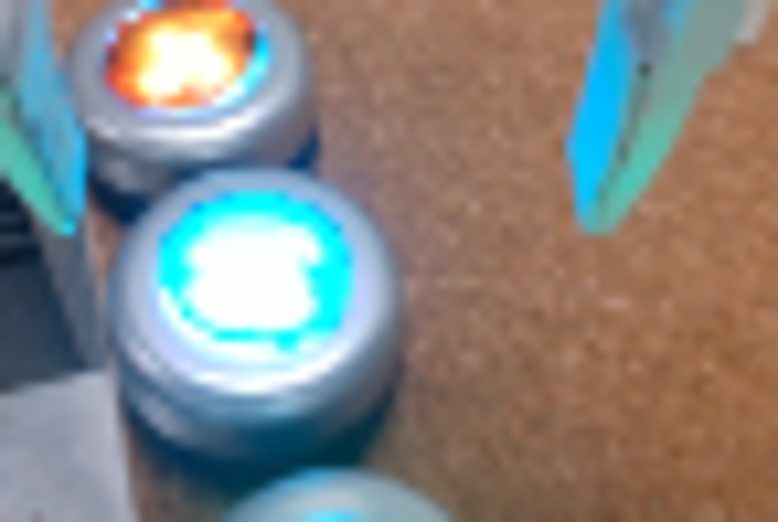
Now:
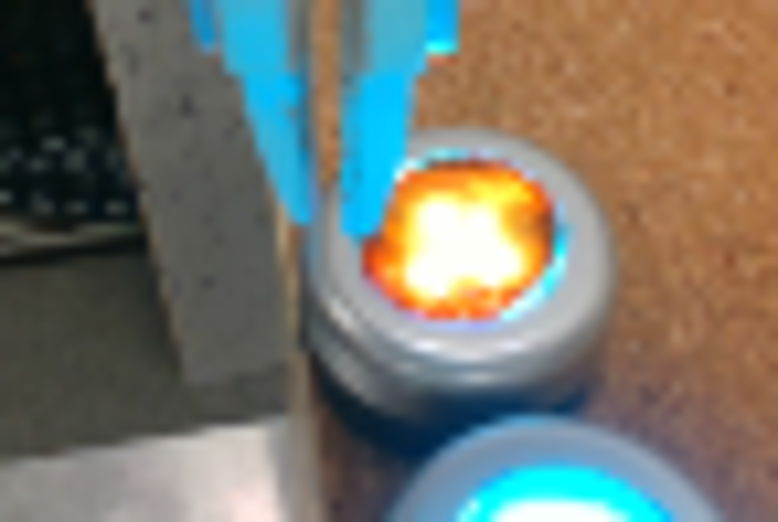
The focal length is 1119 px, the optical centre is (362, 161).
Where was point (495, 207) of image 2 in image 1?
[210, 31]
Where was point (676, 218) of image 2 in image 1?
[383, 53]
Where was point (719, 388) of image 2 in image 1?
[408, 167]
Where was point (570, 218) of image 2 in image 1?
[270, 34]
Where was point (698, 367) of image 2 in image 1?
[393, 154]
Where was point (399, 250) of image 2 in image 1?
[133, 66]
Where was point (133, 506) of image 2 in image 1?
[18, 445]
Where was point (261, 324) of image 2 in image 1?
hidden
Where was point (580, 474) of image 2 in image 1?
[261, 194]
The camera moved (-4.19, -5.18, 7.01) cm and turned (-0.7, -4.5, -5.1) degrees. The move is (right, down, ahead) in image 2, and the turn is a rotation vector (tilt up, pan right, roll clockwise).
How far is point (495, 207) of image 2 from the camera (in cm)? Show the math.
Same point in image 1: (210, 31)
Lens distortion: small
With the camera's turn undone = (210, 31) rotated by (0.7, 4.5, 5.1) degrees = (311, 9)
Shift in y = 9 - 207 = -198 px
Pixels from centre = 9 - 161 = -152 px
Depth = (focal length * move down - pixels from centre * move ahead) / shift = (1119 * (-5.18) - (-152) * 7.01) / (-198) = (-5796.42 - (-1065.52)) / (-198) = -4730.9 / (-198) = 23.9 cm
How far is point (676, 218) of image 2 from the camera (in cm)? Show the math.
Same point in image 1: (383, 53)
Lens distortion: small
With the camera's turn undone = (383, 53) rotated by (0.7, 4.5, 5.1) degrees = (481, 45)
Shift in x = 481 - 676 = -195 px
Pixels from centre = 481 - 362 = 119 px
Depth = (focal length * move right - pixels from centre * move ahead) / shift = (1119 * (-4.19) - 119 * 7.01) / (-195) = (-4688.61 - 834.19) / (-195) = -5522.8 / (-195) = 28.3 cm
